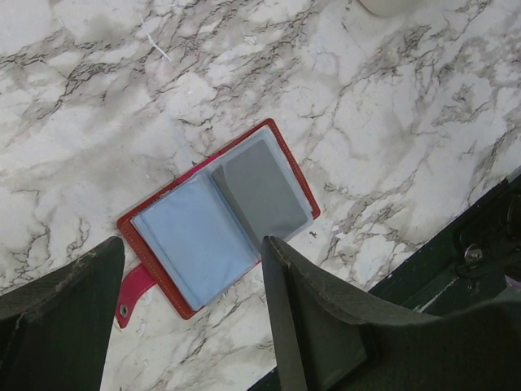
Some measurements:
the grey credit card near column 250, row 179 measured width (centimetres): 5.4
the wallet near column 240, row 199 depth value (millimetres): 292
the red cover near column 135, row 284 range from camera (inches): 11.0
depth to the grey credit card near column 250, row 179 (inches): 11.5
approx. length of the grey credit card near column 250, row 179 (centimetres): 8.5
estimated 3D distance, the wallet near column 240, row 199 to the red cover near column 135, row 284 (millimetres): 108
